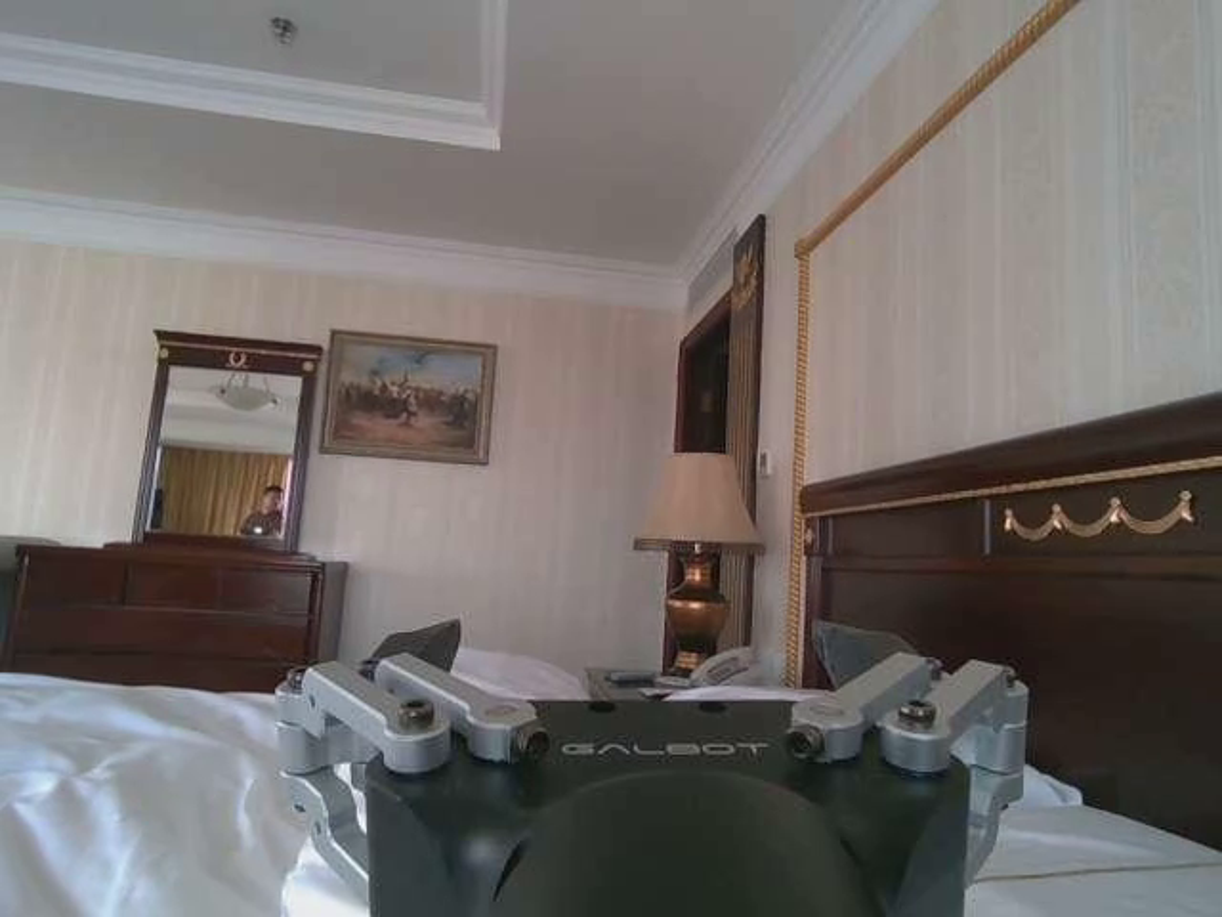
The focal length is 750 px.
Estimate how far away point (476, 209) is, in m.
3.355
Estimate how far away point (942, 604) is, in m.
1.430
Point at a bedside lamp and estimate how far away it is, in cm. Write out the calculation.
Location: (697, 520)
Edge pixels: (669, 457), (723, 623)
Size in pixels = sqrt((723 - 669)^2 + (623 - 457)^2) = 175 px
True size: about 56.3 cm
Depth = focal length * true size / size in pixels = 750 * 56.3 / 175 = 241.3 cm
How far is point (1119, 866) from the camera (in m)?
0.723
